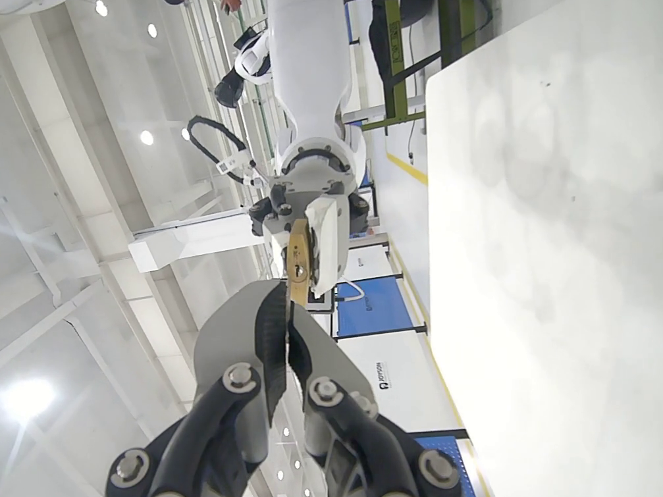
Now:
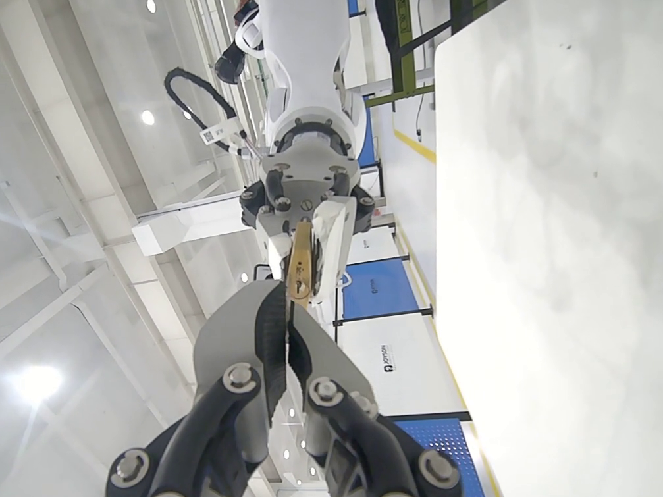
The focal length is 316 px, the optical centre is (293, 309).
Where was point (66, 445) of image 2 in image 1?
[54, 465]
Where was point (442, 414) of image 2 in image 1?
[438, 432]
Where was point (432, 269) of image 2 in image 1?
[425, 287]
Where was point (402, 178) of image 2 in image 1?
[395, 198]
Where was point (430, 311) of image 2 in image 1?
[424, 328]
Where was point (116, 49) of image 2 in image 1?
[118, 71]
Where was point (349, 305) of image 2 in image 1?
[344, 323]
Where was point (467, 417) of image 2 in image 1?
[464, 435]
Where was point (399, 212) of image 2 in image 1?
[392, 232]
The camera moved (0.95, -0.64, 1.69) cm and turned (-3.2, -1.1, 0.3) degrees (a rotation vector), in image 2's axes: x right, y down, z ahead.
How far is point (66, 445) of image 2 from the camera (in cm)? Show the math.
Same point in image 1: (54, 465)
Lens distortion: too large to triangulate
Depth by eye ≈ 264.9 cm
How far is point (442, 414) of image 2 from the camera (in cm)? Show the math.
Same point in image 1: (438, 432)
Lens distortion: small
Without the rotation = (438, 432) rotated by (3.2, 1.1, -0.3) degrees = (443, 412)
Shift in y = 412 − 414 = -2 px, too small to triangulate
Depth by eye ≈ 246.9 cm
